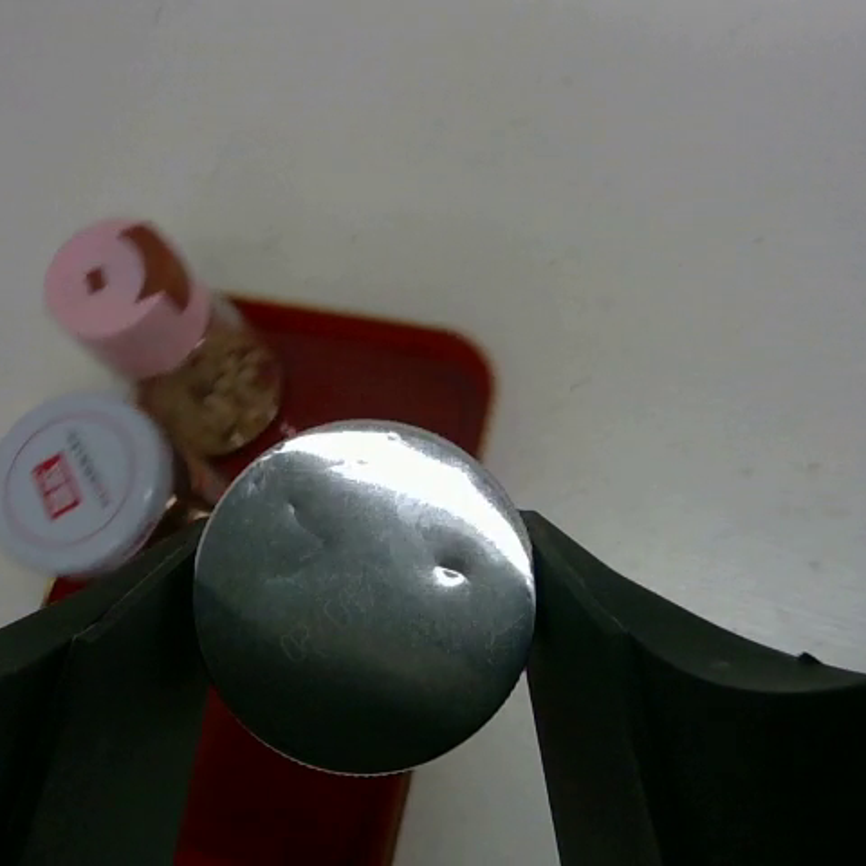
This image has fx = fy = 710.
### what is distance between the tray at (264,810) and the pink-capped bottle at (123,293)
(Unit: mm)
203

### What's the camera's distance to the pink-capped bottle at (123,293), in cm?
23.3

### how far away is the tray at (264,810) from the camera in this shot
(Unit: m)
0.278

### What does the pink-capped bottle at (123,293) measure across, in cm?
4.4

